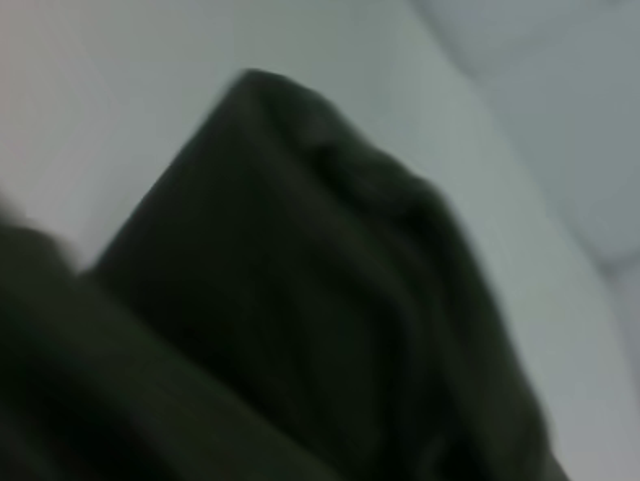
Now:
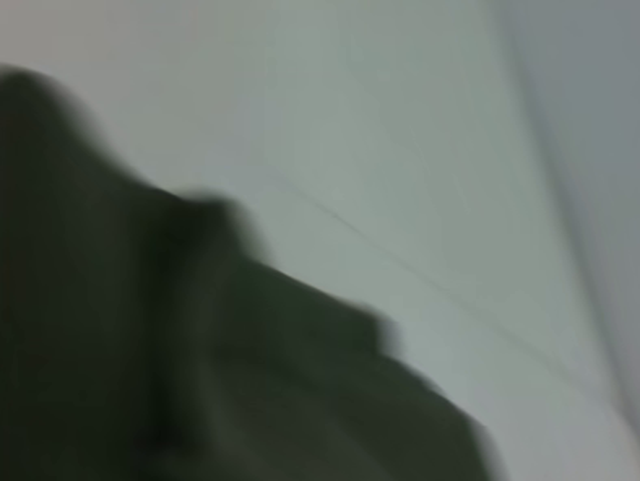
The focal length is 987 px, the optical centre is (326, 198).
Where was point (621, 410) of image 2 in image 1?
out of view
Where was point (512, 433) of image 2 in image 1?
out of view
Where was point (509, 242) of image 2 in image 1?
out of view
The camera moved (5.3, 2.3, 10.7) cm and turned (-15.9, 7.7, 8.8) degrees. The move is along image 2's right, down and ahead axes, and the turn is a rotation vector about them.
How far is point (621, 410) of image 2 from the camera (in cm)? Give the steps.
In image 1: out of view, so can't triangulate
Depth by eye ≈ 81.2 cm
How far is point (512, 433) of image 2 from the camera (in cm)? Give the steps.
In image 1: out of view, so can't triangulate
Depth by eye ≈ 60.3 cm
